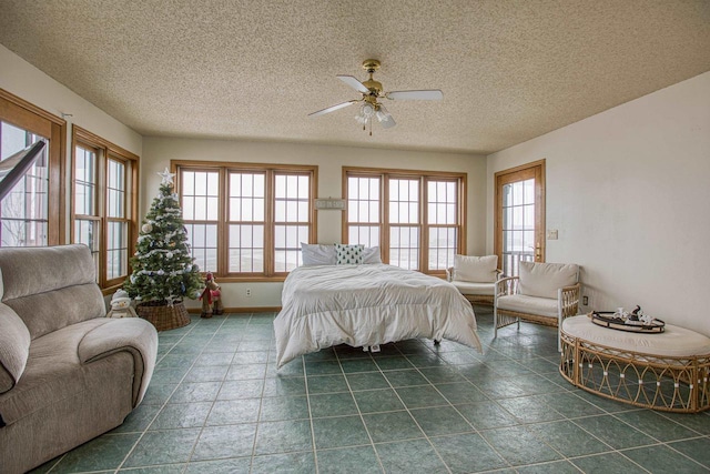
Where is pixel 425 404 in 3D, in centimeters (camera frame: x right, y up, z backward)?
(50, -120, -251)

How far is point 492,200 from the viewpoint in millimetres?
6141

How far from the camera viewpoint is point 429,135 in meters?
5.07

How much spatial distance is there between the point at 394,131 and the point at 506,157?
213cm

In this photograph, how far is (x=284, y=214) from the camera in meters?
5.74

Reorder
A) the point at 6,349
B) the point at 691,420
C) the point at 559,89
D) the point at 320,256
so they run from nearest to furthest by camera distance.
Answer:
the point at 6,349, the point at 691,420, the point at 559,89, the point at 320,256

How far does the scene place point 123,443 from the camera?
79.9 inches

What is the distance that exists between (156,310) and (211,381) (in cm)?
198

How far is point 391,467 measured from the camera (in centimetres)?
183

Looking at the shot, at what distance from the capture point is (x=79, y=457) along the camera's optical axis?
1892 millimetres

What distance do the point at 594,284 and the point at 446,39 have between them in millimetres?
3315

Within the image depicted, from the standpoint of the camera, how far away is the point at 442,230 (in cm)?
630

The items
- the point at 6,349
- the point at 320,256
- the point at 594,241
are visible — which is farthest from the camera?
the point at 320,256

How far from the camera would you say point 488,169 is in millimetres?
6250

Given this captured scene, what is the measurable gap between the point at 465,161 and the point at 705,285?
3.81m

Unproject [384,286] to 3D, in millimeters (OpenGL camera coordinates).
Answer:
(277, -470, -3295)

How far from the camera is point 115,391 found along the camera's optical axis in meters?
2.14

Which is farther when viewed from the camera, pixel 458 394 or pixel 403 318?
pixel 403 318

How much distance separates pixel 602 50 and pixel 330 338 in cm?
313

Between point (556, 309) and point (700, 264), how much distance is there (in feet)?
3.98

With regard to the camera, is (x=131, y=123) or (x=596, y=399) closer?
(x=596, y=399)

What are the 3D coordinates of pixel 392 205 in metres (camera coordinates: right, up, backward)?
(0.65, 0.54, -6.09)

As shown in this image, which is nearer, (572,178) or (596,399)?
(596,399)
